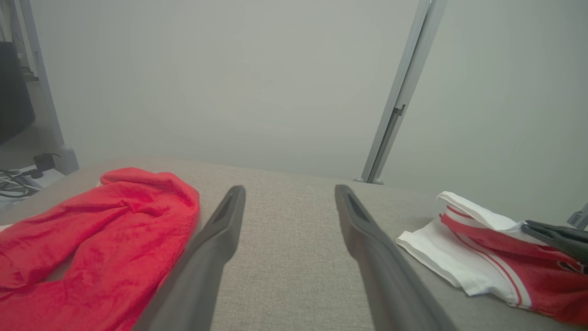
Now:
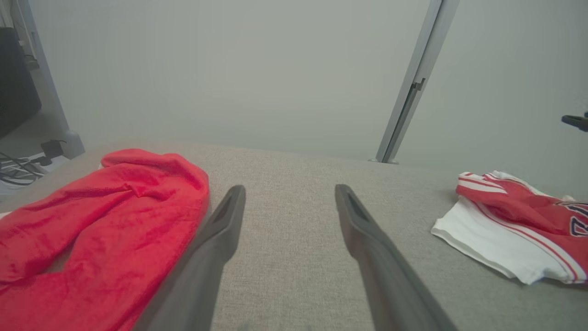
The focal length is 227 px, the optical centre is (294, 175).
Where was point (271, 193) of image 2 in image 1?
[257, 211]
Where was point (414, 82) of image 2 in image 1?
[395, 108]
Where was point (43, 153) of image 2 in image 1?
[34, 166]
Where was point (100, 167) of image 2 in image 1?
[99, 184]
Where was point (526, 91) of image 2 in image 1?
[499, 118]
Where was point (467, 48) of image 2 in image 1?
[443, 78]
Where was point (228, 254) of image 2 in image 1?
on the gripper
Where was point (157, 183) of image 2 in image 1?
[152, 200]
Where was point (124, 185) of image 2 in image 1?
[120, 202]
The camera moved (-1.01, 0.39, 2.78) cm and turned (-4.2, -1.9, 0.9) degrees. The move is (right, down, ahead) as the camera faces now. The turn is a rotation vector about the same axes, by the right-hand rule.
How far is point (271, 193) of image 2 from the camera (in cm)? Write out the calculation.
In image 1: (257, 211)
Lens distortion: small
With the camera's turn undone = (257, 211) rotated by (4.2, 1.9, -0.9) degrees = (265, 194)
Disparity in x = 265 - 271 = -6 px, too small to triangulate
Depth ≈ 28.8 cm
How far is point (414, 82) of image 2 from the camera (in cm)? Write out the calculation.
In image 1: (395, 108)
Lens distortion: small
With the camera's turn undone = (395, 108) rotated by (4.2, 1.9, -0.9) degrees = (406, 87)
Disparity in x = 406 - 414 = -8 px, too small to triangulate
Depth ≈ 62.9 cm
